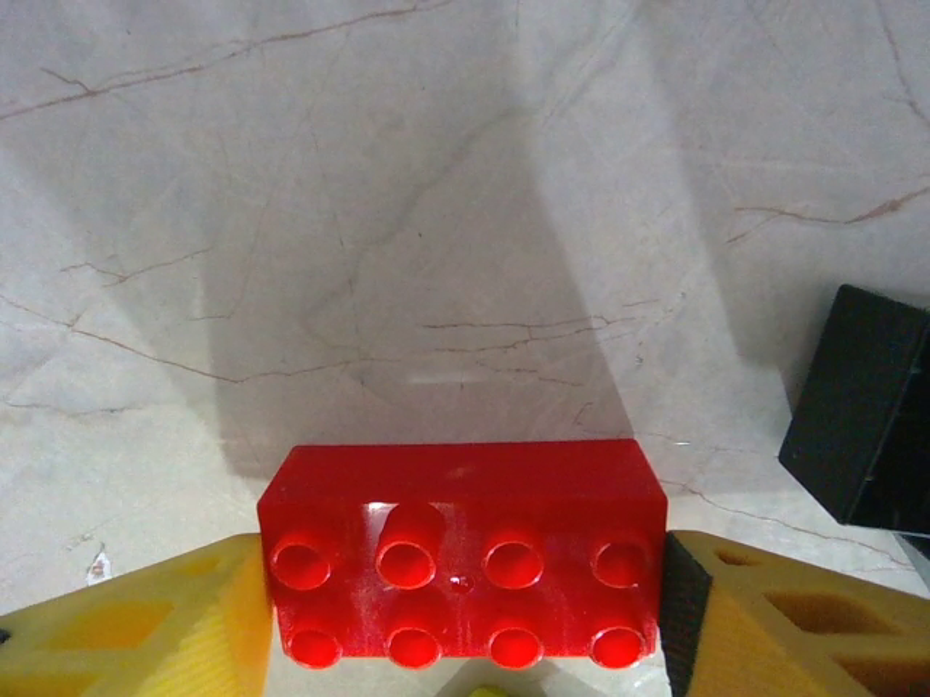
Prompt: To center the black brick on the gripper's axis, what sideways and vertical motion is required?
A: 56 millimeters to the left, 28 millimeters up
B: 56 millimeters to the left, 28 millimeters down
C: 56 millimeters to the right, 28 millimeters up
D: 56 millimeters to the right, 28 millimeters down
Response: C

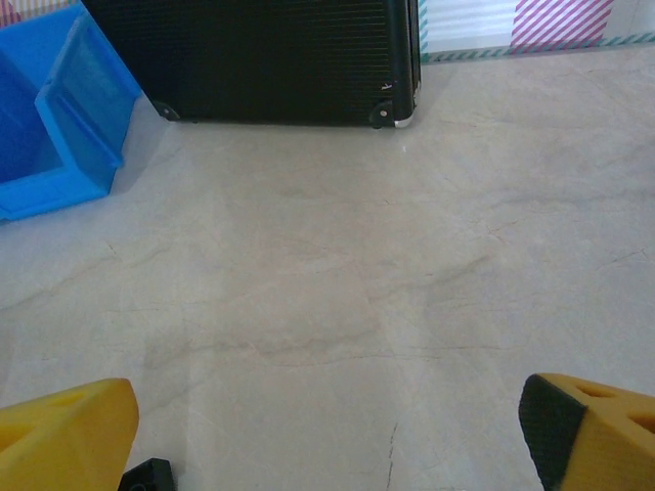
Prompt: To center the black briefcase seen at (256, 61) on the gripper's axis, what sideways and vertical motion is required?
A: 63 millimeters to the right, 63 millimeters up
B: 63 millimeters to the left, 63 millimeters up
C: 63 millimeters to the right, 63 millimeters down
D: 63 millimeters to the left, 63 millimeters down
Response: B

